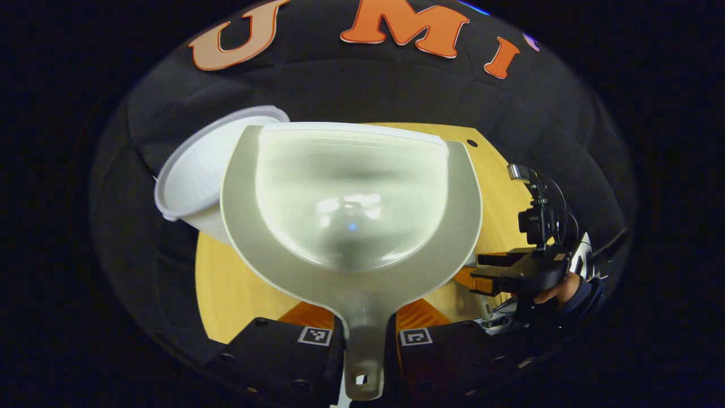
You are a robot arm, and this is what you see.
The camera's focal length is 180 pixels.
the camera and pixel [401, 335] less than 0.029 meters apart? No.
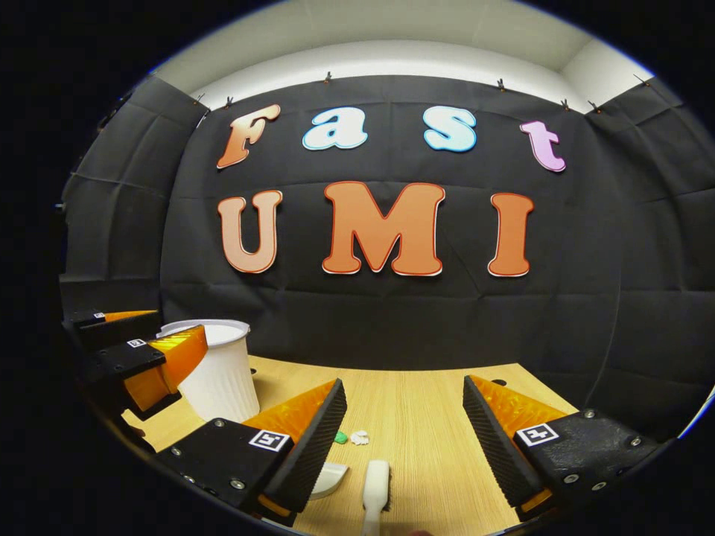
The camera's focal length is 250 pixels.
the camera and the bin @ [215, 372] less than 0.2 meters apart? No.
